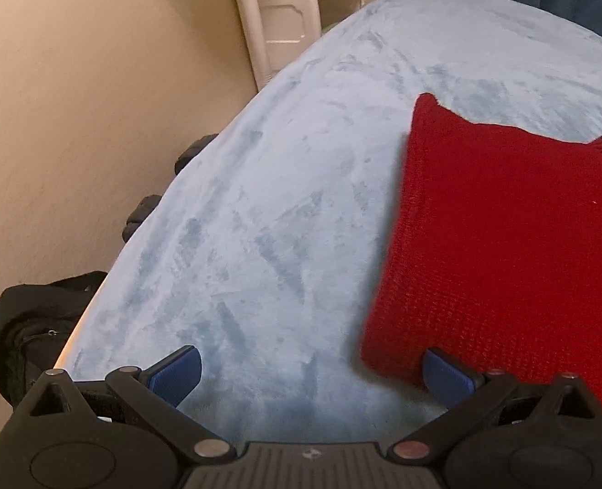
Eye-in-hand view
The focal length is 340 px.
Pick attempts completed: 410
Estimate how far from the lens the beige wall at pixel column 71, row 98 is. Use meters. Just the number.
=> 0.543
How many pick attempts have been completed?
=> 410 pick attempts have been completed.
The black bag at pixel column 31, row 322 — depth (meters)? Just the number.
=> 0.357
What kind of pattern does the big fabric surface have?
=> It has a mottled, streaky pattern in lighter and darker tones of blue.
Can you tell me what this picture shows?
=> A gripper with blue-tipped fingers is held over a pale blue, bed-like surface with a red knitted item on it, next to a beige wall and a black bag-like object.
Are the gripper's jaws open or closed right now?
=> The jaws are open, with a wide gap between them.
